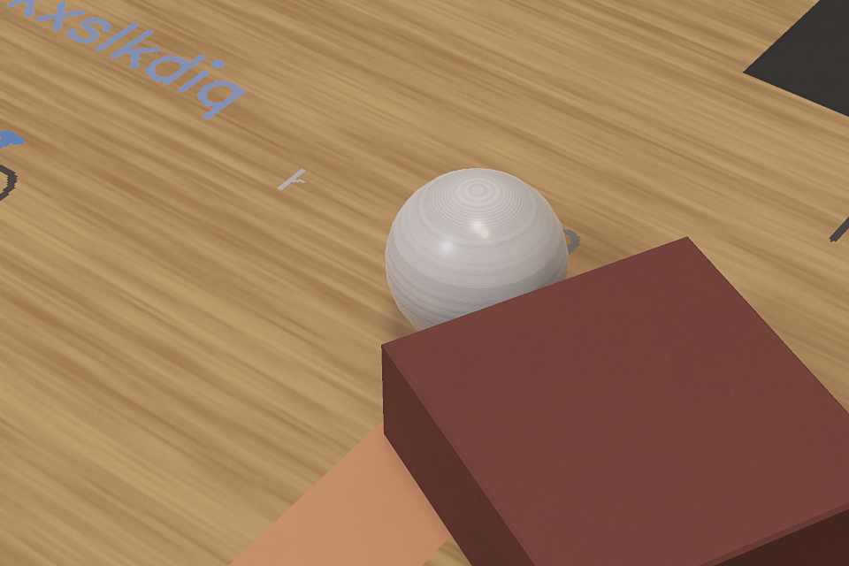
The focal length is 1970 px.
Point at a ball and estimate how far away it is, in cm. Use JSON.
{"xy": [471, 246], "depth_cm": 40.8}
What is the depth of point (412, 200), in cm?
42.2
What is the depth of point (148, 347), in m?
0.437
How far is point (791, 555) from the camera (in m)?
0.367
